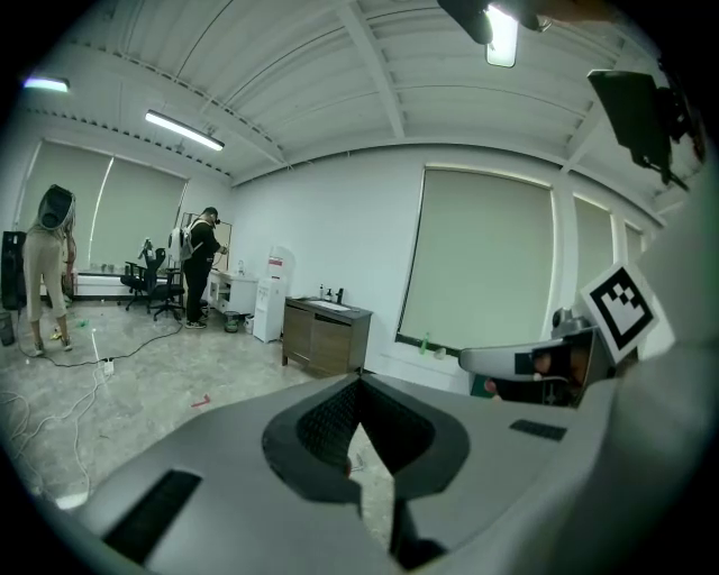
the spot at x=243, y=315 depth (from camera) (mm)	2530
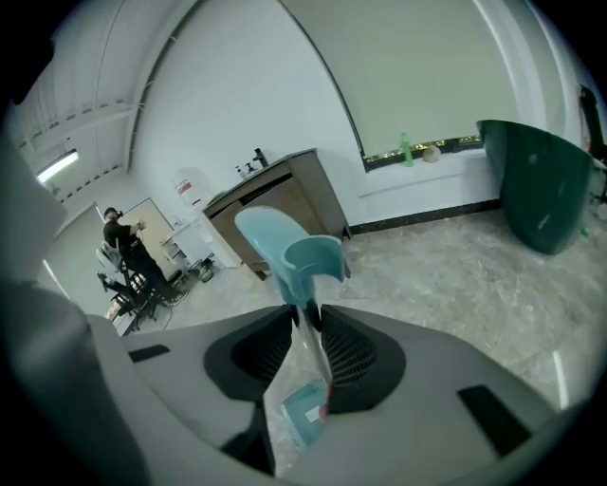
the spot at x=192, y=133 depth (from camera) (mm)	1025
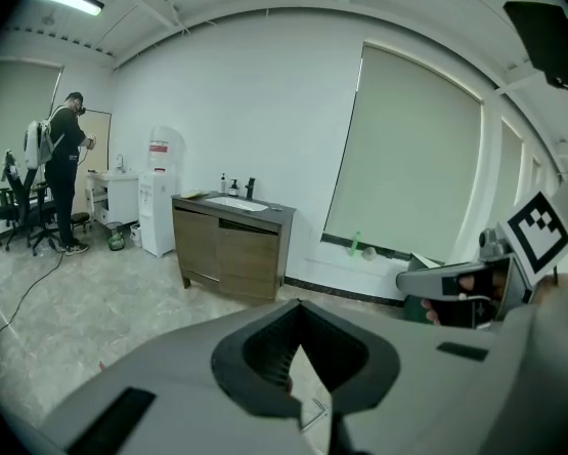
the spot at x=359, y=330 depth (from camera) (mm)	61
